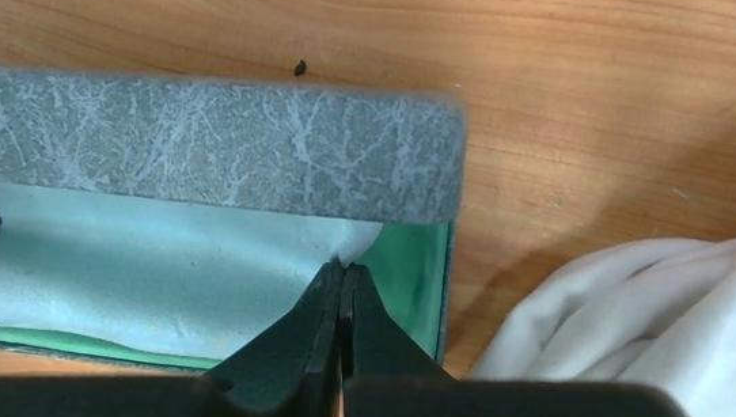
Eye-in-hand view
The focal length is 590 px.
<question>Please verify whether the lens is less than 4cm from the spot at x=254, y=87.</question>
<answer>no</answer>
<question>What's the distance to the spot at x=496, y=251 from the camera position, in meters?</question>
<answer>0.164</answer>
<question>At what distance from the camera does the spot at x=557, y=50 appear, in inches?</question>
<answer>5.9</answer>
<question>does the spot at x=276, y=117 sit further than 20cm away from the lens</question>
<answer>no</answer>
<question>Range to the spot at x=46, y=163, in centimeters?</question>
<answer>8.4</answer>
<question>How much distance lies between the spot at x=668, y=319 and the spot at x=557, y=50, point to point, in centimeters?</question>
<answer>7.1</answer>
